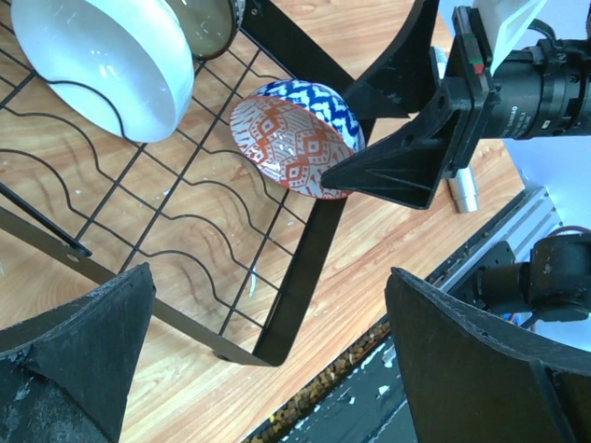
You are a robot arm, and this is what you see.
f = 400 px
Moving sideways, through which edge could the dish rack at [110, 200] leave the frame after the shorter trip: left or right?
left
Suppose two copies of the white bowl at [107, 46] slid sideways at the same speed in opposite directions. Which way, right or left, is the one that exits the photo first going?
left
